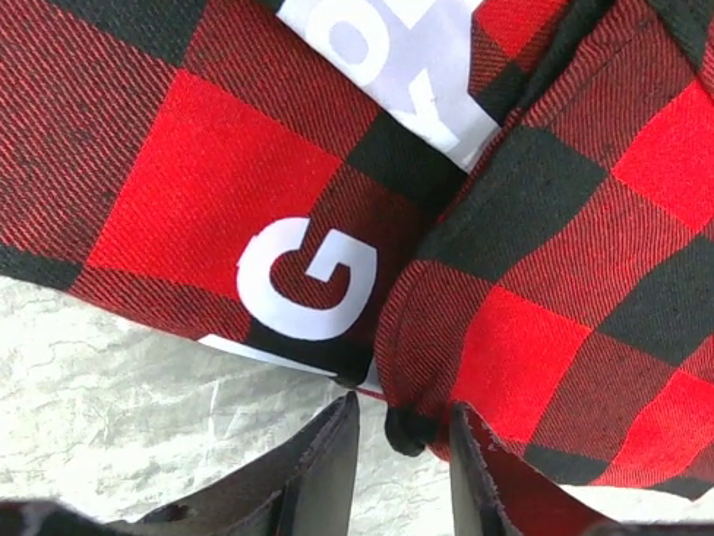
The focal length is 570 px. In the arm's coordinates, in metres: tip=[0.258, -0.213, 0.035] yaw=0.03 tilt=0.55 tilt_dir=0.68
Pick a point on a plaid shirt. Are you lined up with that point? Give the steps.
Plaid shirt: at (685, 207)
Where the gripper would land: (402, 410)
Gap right in the image ≈ 0.074 m
Gap up in the image ≈ 0.047 m
Image right, in the arm's axes = (cos(yaw), sin(yaw)) = (cos(0.03), sin(0.03)) = (1.000, 0.030)
Image up, in the arm's axes = (-sin(yaw), cos(yaw)) = (-0.030, 1.000)
Move = gap right * image right + gap up * image up = 0.074 * (1.000, 0.030) + 0.047 * (-0.030, 1.000) = (0.073, 0.049) m
New position = tip + move = (0.258, -0.213) + (0.073, 0.049) = (0.331, -0.164) m
Distance to move = sqrt(0.073^2 + 0.049^2) = 0.088 m
Lined up (within 0.02 m)? 0.088 >= 0.02, so no
